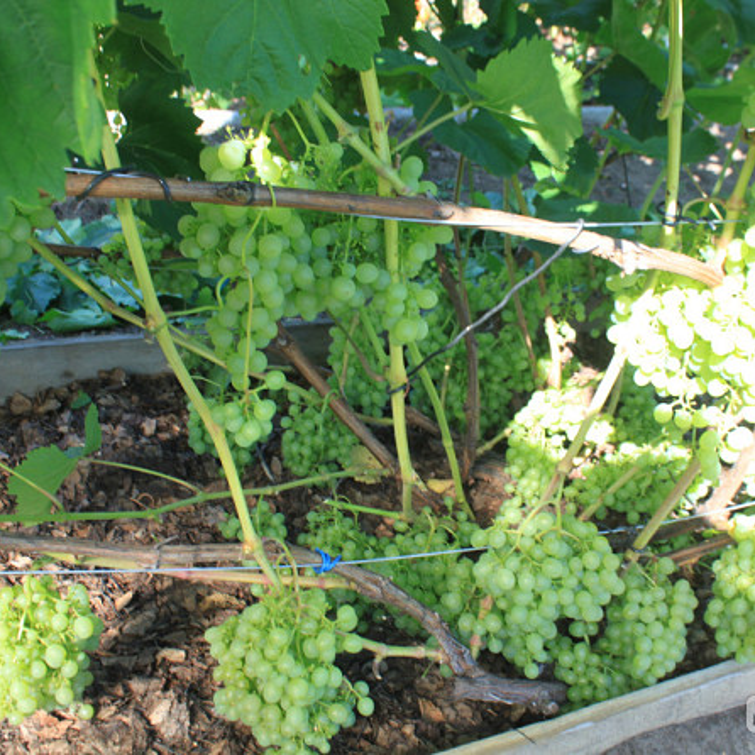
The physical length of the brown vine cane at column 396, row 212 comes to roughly 65.4 cm.
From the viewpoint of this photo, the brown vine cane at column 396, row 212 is 96.1 cm away.
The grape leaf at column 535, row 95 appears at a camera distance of 109.2 cm.
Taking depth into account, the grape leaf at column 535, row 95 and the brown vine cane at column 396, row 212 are 25.3 cm apart.
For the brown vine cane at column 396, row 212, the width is 2.0 cm.
